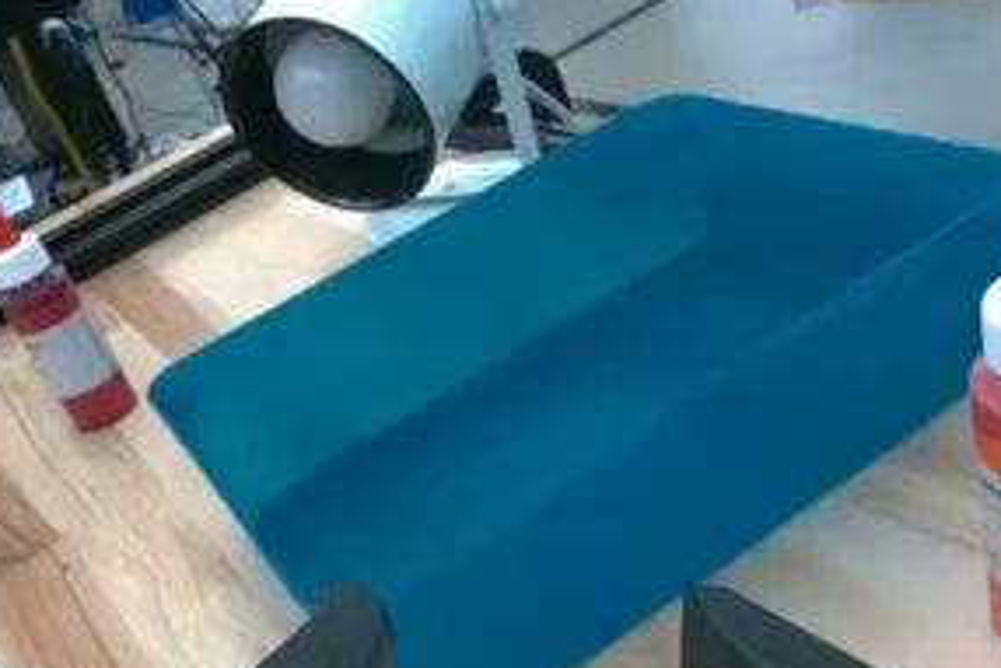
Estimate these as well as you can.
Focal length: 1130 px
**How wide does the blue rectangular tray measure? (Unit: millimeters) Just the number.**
262

